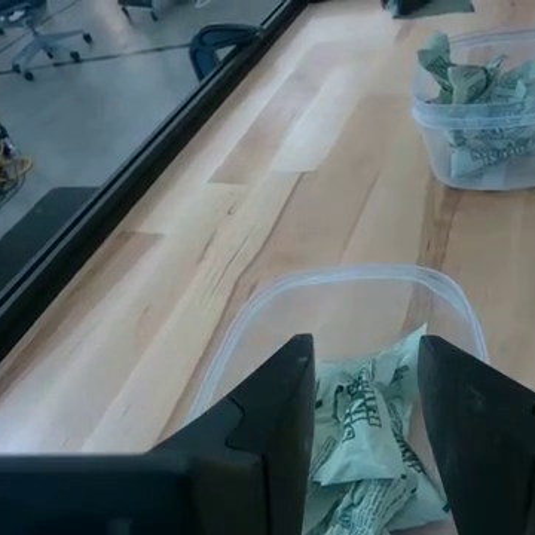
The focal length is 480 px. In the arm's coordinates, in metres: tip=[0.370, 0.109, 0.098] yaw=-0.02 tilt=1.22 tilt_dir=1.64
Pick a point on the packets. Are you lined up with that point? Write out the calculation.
Packets: pixel (355, 437)
Spot straight below the gripper: (406, 482)
Error right in the image ≈ -0.013 m
Error up in the image ≈ 0.011 m
Image right, in the arm's axes = (cos(yaw), sin(yaw)) = (cos(-0.02), sin(-0.02)) = (1.000, -0.020)
Image up, in the arm's axes = (-sin(yaw), cos(yaw)) = (0.020, 1.000)
Move = error right × image right + error up × image up = -0.013 × (1.000, -0.020) + 0.011 × (0.020, 1.000) = (-0.013, 0.011) m
Target = tip + move = (0.370, 0.109) + (-0.013, 0.011) = (0.357, 0.120) m
Length of the move = √((-0.013)² + 0.011²) = 0.017 m
Lined up (within 0.02 m)? 0.017 < 0.02, so yes
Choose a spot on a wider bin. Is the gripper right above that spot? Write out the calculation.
Wider bin: pixel (349, 321)
Spot straight below the gripper: (406, 482)
Error right in the image ≈ -0.019 m
Error up in the image ≈ 0.091 m
Image right, in the arm's axes = (cos(yaw), sin(yaw)) = (cos(-0.02), sin(-0.02)) = (1.000, -0.020)
Image up, in the arm's axes = (-sin(yaw), cos(yaw)) = (0.020, 1.000)
Move = error right × image right + error up × image up = -0.019 × (1.000, -0.020) + 0.091 × (0.020, 1.000) = (-0.017, 0.091) m
Target = tip + move = (0.370, 0.109) + (-0.017, 0.091) = (0.353, 0.200) m
Length of the move = √((-0.017)² + 0.091²) = 0.093 m
Lined up (within 0.02 m)? 0.093 ≥ 0.02, so no
